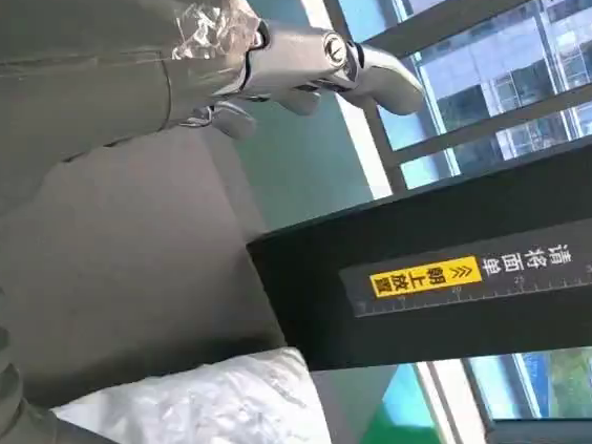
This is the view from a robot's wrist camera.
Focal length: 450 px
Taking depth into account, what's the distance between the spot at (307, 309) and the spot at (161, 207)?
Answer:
0.168 meters
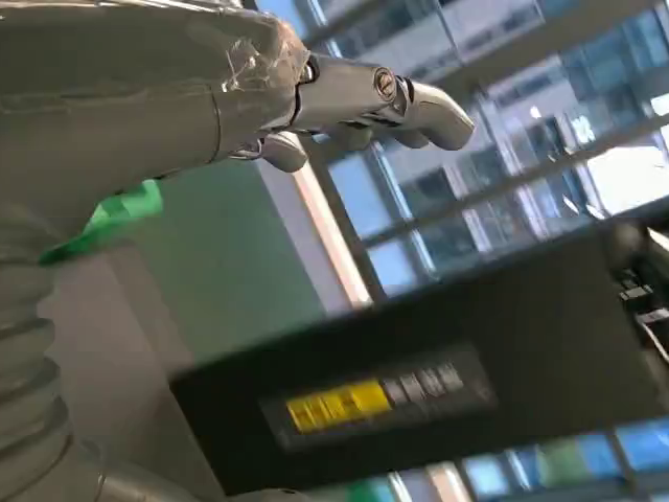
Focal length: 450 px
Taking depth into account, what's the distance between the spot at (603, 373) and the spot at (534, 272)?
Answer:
0.085 meters
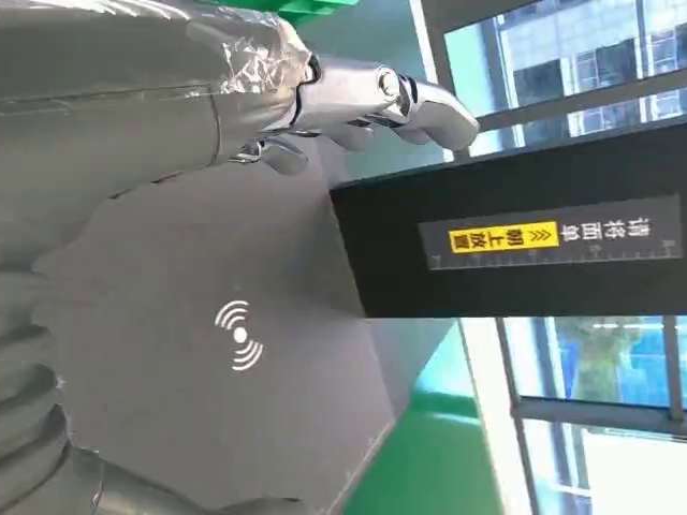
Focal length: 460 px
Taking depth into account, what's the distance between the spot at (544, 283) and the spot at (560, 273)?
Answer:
0.017 meters
